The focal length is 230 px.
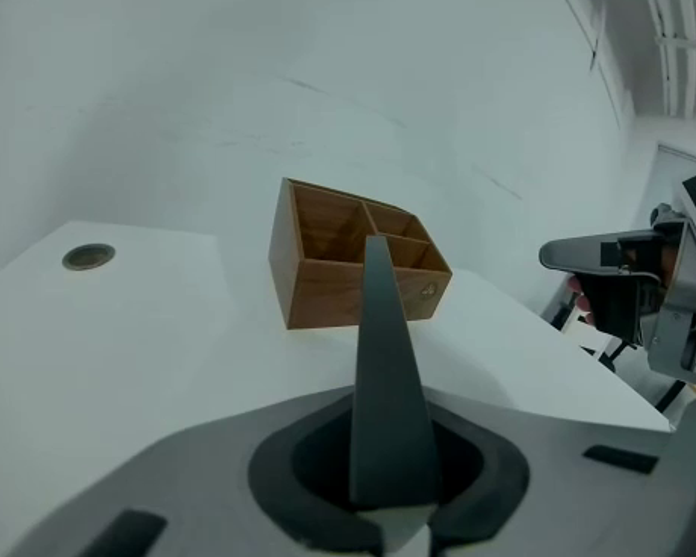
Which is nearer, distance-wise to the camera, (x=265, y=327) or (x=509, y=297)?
(x=265, y=327)

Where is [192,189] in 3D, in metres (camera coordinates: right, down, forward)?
(-0.354, -0.195, 0.455)

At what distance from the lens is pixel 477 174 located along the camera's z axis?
68.0 centimetres

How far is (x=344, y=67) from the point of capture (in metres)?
0.416

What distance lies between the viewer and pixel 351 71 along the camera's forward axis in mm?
426

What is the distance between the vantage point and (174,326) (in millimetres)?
181

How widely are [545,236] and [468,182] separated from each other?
2.764 ft

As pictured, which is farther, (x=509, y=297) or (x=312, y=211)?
(x=509, y=297)

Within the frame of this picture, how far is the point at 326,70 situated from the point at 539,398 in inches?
27.96

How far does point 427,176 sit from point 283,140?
41.8 cm

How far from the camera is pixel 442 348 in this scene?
0.817 ft

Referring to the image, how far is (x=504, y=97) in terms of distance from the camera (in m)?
0.552

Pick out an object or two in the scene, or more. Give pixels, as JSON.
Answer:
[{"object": "box", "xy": [357, 271]}]

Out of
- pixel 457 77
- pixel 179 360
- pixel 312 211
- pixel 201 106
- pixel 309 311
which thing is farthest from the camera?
pixel 457 77

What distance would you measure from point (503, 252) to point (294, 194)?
42.32 inches

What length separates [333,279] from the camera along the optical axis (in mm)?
201

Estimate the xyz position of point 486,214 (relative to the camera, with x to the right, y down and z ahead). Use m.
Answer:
(0.546, -0.259, 0.787)

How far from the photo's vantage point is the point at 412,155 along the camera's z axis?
1.896 ft
